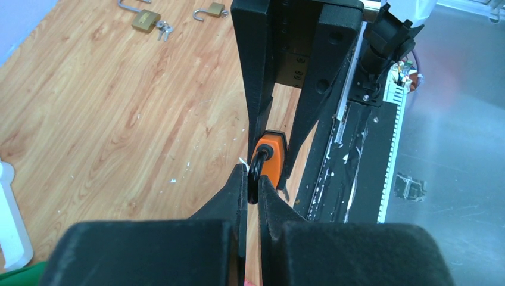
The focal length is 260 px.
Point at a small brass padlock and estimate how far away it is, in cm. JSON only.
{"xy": [146, 19], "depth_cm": 60.6}
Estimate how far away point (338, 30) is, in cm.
13.1
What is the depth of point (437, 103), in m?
0.542
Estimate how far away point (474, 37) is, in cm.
60.9
